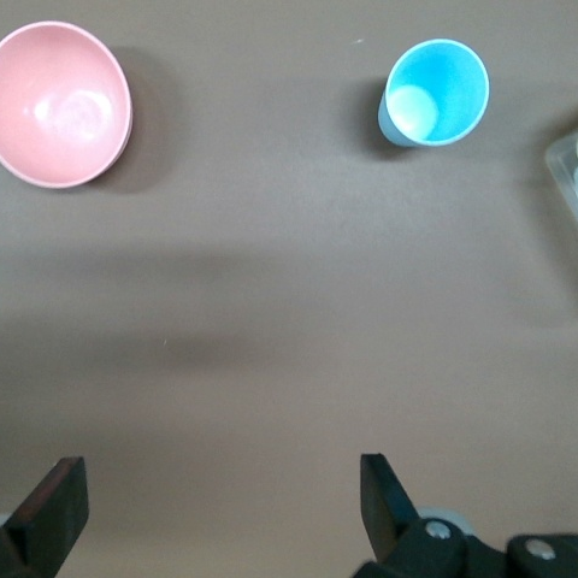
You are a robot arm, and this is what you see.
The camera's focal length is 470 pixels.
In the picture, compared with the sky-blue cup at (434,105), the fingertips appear lower.
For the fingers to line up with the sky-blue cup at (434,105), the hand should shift 17.4 cm right.
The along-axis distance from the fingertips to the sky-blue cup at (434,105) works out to 27.8 cm.
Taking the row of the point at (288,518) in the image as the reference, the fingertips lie above it.
